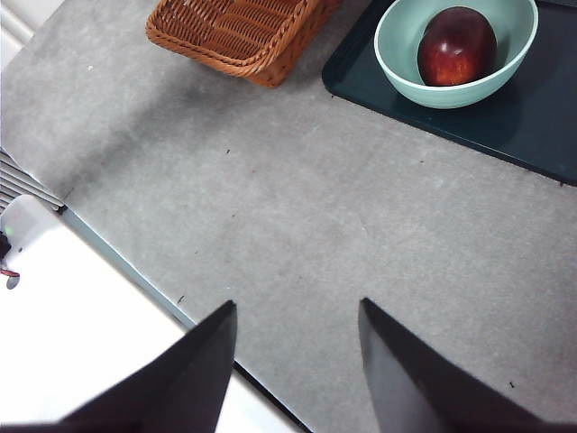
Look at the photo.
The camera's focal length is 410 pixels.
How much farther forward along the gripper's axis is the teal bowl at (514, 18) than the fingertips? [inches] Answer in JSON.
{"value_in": 10.0}
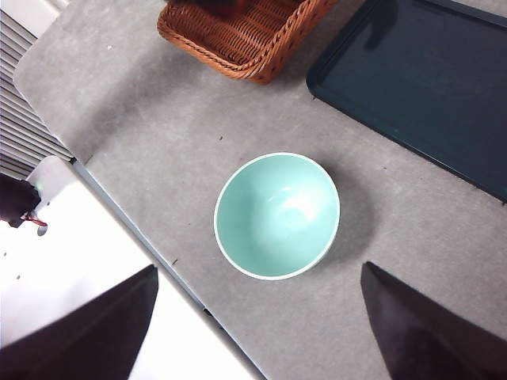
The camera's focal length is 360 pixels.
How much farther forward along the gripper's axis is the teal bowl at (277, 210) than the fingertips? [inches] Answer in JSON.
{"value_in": 9.4}
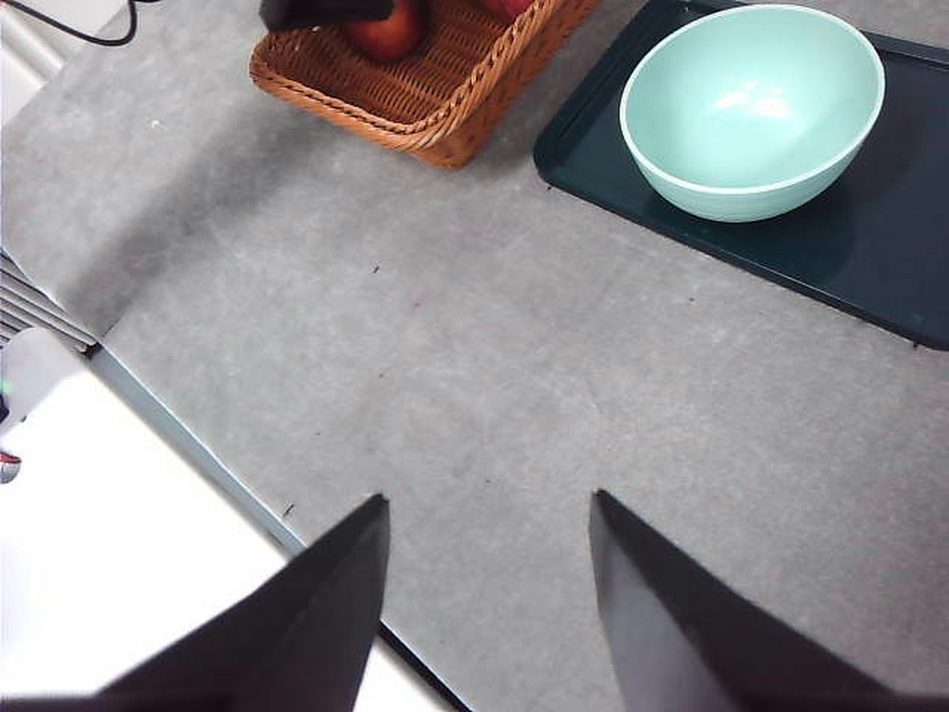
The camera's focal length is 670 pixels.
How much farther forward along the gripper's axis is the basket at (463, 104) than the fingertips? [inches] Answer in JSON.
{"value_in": 11.9}
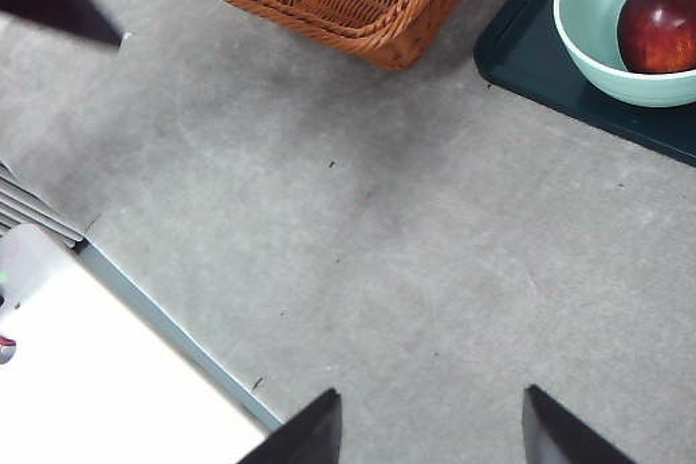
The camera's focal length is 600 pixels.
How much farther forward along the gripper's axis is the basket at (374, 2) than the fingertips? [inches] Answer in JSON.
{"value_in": 15.7}
